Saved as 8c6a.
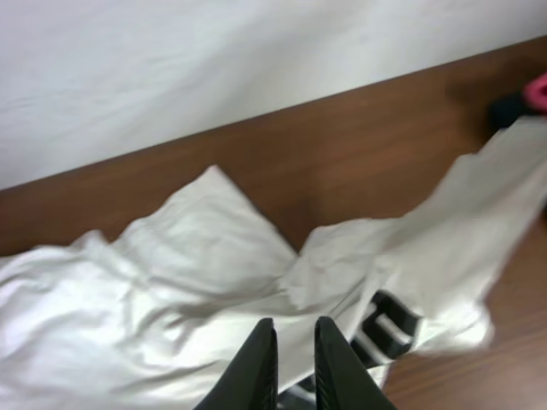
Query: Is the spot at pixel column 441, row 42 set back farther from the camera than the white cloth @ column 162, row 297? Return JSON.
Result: {"answer": true}
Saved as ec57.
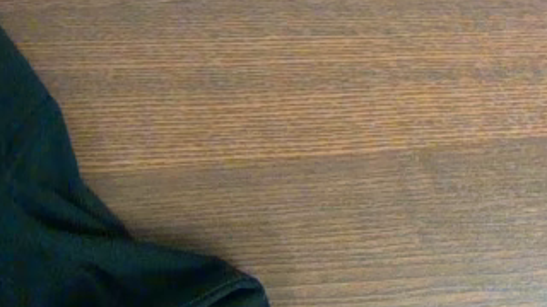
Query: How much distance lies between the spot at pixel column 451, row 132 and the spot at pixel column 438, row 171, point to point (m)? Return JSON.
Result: {"answer_m": 0.023}
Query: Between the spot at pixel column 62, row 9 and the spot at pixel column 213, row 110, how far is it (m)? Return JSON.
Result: {"answer_m": 0.096}
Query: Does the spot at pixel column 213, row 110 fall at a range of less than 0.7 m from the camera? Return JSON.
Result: {"answer": true}
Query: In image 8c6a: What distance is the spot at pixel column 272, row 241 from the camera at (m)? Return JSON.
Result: {"answer_m": 0.477}
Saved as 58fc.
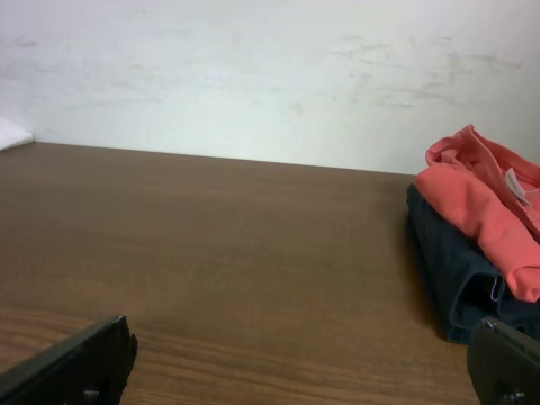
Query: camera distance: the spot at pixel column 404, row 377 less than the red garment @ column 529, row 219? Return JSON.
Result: {"answer": true}
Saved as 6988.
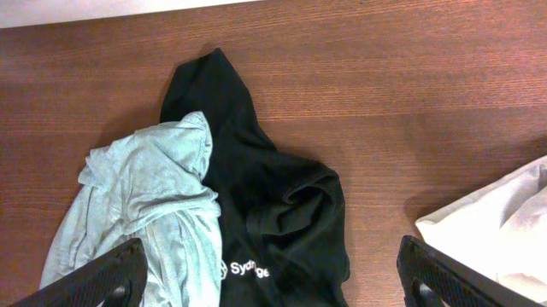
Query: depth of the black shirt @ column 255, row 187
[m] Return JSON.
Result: {"answer_m": 0.306}
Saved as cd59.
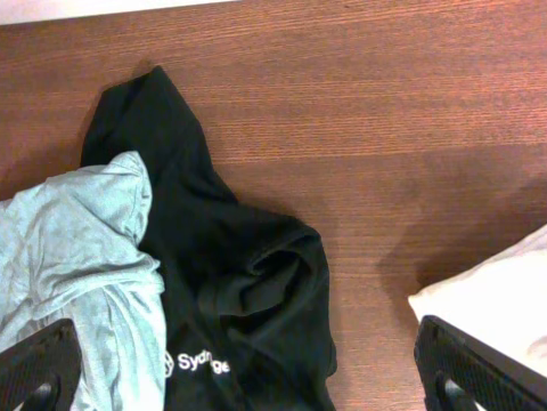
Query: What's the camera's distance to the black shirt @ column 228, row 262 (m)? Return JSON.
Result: {"answer_m": 0.296}
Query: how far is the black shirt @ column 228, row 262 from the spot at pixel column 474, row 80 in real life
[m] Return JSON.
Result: {"answer_m": 0.257}
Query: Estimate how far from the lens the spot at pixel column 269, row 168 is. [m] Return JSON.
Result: {"answer_m": 0.321}
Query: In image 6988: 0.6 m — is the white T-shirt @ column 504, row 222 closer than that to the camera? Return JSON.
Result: {"answer": true}
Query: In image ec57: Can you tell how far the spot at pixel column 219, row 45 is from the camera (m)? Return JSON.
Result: {"answer_m": 0.309}
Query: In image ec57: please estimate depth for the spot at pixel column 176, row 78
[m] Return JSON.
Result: {"answer_m": 0.305}
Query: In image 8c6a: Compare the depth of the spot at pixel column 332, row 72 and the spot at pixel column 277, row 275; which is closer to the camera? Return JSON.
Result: {"answer": "spot at pixel column 277, row 275"}
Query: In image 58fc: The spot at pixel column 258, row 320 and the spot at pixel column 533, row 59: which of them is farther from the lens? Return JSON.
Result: {"answer": "spot at pixel column 533, row 59"}
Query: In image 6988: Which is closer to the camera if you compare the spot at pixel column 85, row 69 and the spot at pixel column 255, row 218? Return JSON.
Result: {"answer": "spot at pixel column 255, row 218"}
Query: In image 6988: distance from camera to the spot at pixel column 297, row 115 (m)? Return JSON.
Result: {"answer_m": 0.320}
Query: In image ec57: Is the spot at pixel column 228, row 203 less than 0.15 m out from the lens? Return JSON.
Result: {"answer": false}
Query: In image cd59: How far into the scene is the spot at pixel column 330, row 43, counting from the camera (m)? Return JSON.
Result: {"answer_m": 0.326}
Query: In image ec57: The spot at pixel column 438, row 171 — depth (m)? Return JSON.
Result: {"answer_m": 0.304}
